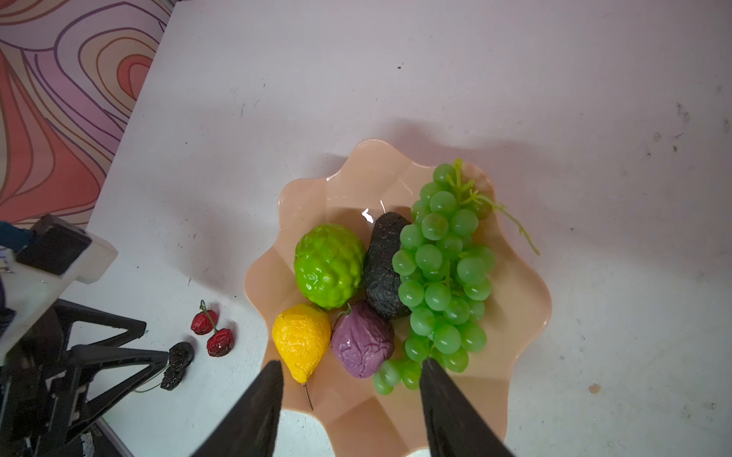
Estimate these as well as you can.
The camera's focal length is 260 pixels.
Quick one: depth of the peach-pink fruit bowl seen at x=526, y=308?
[a] 17.8 centimetres
[b] 32.4 centimetres
Answer: a
How far does the camera sit from the spot at x=152, y=181?
[a] 97.3 centimetres
[b] 46.1 centimetres
Answer: b
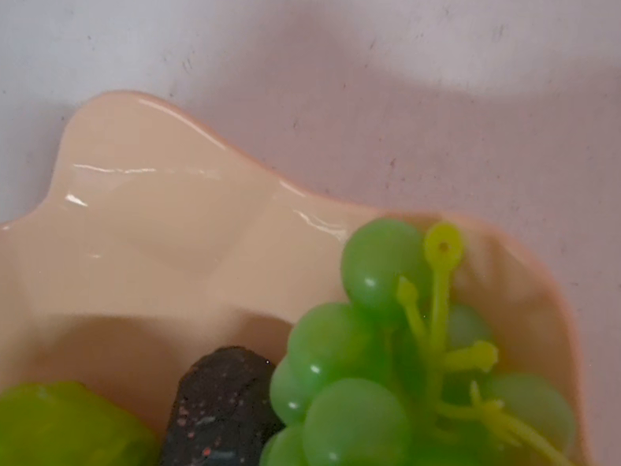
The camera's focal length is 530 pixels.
Quick one: depth of the spot at x=474, y=149?
[a] 8.7 centimetres
[b] 16.6 centimetres
[c] 4.5 centimetres
Answer: b
How far does the camera sit from the peach-pink fruit bowl seen at x=109, y=234?
[a] 74.8 centimetres
[b] 34.5 centimetres
[c] 7.3 centimetres
[d] 15.9 centimetres
Answer: d
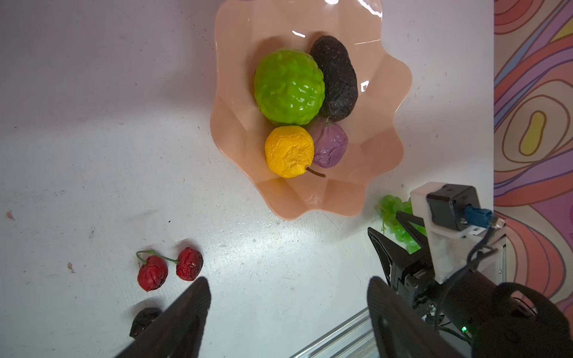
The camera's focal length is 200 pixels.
Quick one: depth of the peach-pink fruit bowl seen at x=236, y=129?
[a] 30.0 centimetres
[b] 43.9 centimetres
[c] 20.4 centimetres
Answer: c
How far does the camera sit from the spot at x=472, y=140?
[a] 44.4 centimetres
[b] 21.8 centimetres
Answer: a
